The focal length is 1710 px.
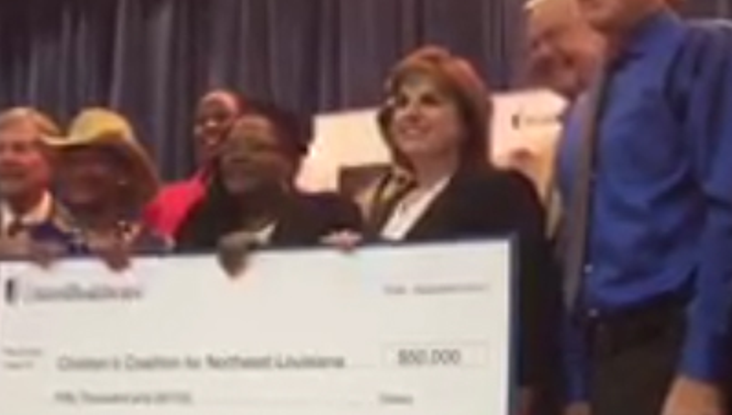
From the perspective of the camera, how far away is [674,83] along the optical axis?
1.63m

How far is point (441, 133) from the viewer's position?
70.0 inches

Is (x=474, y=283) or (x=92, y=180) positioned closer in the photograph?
(x=474, y=283)

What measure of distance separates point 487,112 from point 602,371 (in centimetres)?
32

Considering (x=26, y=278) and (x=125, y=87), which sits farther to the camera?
(x=125, y=87)

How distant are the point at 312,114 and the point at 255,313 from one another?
41.0 inches

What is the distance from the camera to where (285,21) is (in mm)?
2849

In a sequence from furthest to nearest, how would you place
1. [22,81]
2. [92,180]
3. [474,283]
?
[22,81] → [92,180] → [474,283]

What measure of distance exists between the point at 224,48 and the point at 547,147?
775mm

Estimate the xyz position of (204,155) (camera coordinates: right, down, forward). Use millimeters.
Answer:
(-202, -65, 2129)

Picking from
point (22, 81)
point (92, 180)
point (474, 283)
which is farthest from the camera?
point (22, 81)

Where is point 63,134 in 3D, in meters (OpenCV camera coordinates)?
(-0.37, -0.09, 2.07)

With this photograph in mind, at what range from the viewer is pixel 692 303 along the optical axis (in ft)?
5.20

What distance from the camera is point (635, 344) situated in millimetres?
1623

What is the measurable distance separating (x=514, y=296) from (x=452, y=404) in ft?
0.39

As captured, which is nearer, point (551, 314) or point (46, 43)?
point (551, 314)

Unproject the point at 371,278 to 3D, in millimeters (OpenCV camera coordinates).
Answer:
(5, 67, 1622)

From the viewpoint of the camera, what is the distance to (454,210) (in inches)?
67.4

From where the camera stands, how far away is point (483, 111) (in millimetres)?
1793

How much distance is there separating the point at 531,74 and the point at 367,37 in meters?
0.93

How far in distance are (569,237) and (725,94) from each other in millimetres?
204

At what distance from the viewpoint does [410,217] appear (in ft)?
5.77

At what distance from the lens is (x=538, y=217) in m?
1.72
